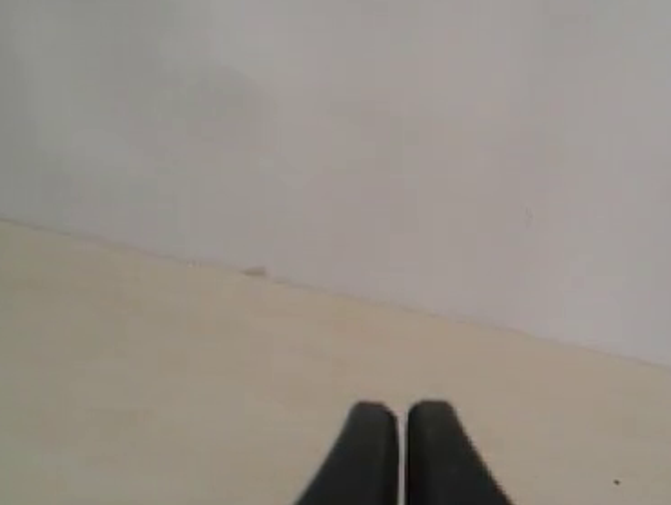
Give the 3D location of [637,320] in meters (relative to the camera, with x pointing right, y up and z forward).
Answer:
(0.227, -0.052, 0.660)

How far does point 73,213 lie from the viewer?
2.470 ft

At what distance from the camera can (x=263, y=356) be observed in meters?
0.606

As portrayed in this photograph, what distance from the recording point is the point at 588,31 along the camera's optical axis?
598 mm

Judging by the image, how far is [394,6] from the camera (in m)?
0.628

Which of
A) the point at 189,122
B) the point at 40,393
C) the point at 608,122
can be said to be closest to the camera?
the point at 40,393

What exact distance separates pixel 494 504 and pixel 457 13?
1.861 ft

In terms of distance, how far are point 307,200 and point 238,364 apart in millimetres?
157

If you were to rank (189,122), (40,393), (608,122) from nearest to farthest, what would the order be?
(40,393), (608,122), (189,122)

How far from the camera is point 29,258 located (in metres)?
0.710

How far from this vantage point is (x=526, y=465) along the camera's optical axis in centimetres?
52.3

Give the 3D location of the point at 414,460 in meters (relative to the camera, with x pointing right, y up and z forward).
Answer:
(0.009, -0.023, 0.100)

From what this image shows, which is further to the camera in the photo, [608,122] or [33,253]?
[33,253]

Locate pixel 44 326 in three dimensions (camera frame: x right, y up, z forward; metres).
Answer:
(-0.190, -0.048, 0.614)

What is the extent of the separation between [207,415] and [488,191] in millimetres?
263

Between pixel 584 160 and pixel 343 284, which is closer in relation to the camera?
pixel 584 160

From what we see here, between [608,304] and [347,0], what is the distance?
29.6 centimetres

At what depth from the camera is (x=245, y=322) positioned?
25.65 inches

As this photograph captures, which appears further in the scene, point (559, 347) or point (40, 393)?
point (559, 347)

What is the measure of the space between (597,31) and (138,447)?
0.395 metres

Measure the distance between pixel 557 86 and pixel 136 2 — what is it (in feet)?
1.041

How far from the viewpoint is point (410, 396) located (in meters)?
0.581

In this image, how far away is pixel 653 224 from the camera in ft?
2.073
